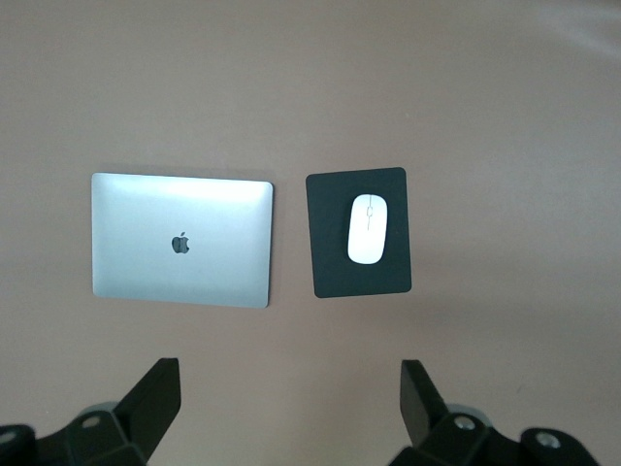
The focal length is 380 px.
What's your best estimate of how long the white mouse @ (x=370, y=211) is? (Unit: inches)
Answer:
4.4 in
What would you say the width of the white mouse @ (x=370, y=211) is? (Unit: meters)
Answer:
0.059 m
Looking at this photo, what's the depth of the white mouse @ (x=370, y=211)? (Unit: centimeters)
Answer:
59.6 cm
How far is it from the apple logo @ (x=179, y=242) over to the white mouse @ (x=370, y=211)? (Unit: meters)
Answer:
0.318 m
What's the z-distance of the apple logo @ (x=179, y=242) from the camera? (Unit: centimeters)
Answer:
62.8 cm
